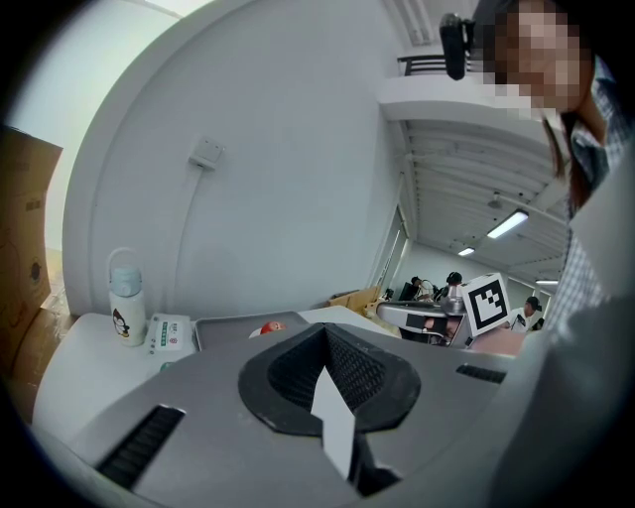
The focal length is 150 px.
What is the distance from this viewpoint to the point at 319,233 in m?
0.873

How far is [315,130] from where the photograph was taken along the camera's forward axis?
602mm

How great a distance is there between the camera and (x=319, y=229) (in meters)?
0.861

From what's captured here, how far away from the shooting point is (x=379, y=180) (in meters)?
1.298

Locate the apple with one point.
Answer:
(271, 327)

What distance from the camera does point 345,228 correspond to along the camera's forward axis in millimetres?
1081

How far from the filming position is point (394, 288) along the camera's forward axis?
182.58 inches

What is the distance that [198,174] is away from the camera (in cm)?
35.0

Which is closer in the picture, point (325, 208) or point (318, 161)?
point (318, 161)

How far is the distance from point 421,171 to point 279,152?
2.314 metres

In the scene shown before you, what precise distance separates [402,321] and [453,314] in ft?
0.243

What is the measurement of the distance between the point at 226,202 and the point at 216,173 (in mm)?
104

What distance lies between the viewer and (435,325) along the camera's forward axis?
168 mm

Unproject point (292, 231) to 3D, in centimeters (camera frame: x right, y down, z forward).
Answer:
(-13.5, -10.0, 70.9)

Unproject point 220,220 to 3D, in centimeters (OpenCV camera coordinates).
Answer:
(-33.9, -10.8, 45.0)

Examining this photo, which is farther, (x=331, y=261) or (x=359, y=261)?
(x=359, y=261)

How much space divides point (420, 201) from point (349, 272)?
254.1 cm

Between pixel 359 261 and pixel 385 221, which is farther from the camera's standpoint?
pixel 385 221
